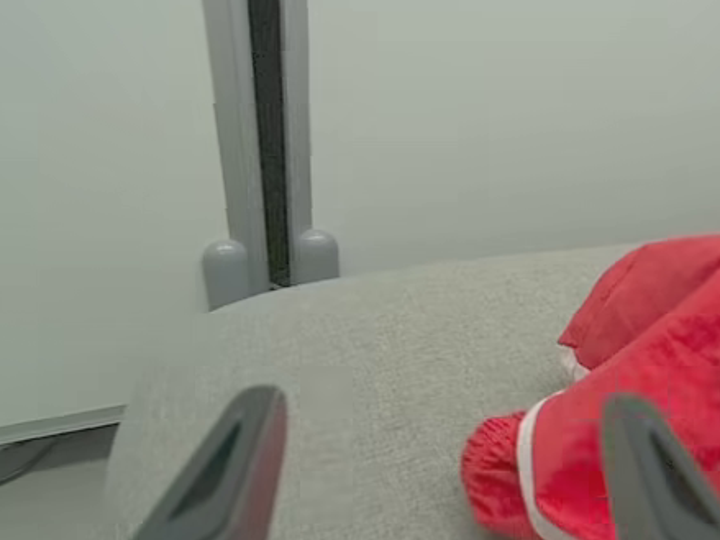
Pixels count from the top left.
Between point (658, 276) and point (415, 468), the greater distance from the camera belongs to point (415, 468).
The estimated depth of point (591, 322) from the camera is 307 mm.
In camera coordinates, point (563, 256) has a depth of 489 mm.
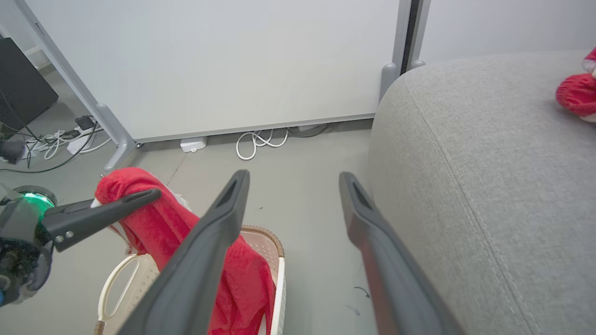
Between point (252, 78) and point (186, 17), the greater distance from the camera belongs to point (252, 78).
The estimated depth of point (461, 238) from the camera is 193 mm.
In camera coordinates, point (65, 264) has a depth of 602 mm.
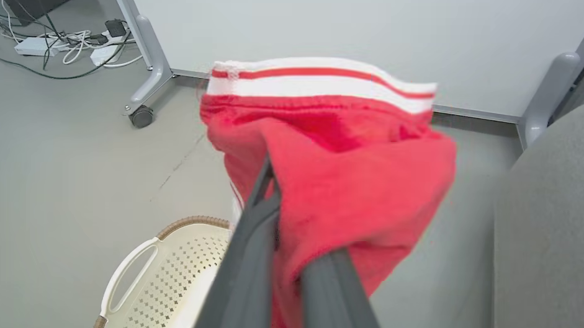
Between point (49, 318) and point (516, 289), the greater distance from the camera belongs to point (49, 318).
The estimated depth of point (52, 48) from the camera is 1195 mm.
In camera coordinates, point (374, 9) has a depth of 570 mm.
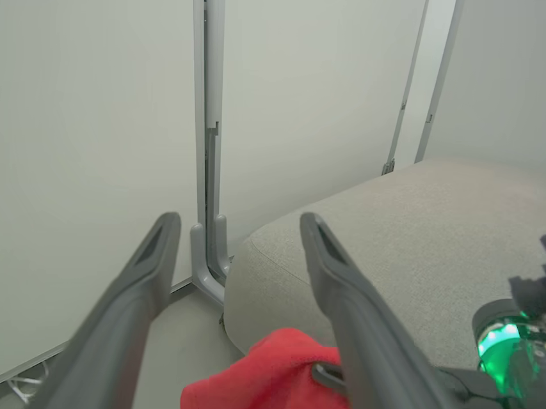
Between point (285, 3) and point (349, 142), the greater distance from the camera belongs to point (349, 142).
The estimated depth of point (440, 356) from the camera is 375 mm.
In camera coordinates, point (189, 305) has a depth of 881 mm.
